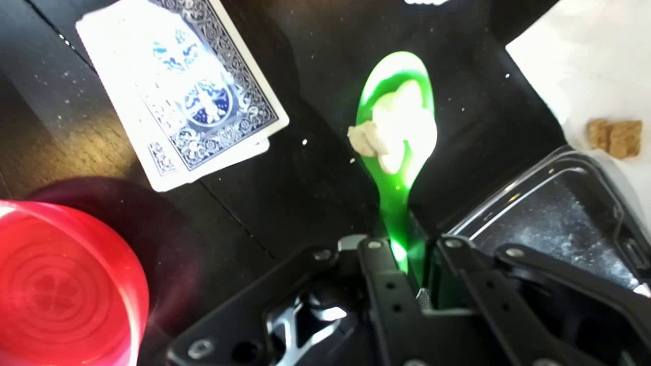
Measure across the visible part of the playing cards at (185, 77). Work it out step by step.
True size ≈ 7.4 cm
Edges: (116, 112), (247, 47)
Size in pixels = √((247 - 116)² + (112 - 47)²) = 146 px
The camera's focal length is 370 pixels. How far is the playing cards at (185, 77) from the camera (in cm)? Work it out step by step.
Distance from the camera = focal length × true size / size in pixels = 370 × 7.4 / 146 = 18.8 cm
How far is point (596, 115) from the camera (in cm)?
20.8
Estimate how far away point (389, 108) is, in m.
0.144
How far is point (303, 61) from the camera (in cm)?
19.2
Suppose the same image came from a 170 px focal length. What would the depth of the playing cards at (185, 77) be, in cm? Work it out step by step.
Distance from the camera = focal length × true size / size in pixels = 170 × 7.4 / 146 = 8.6 cm
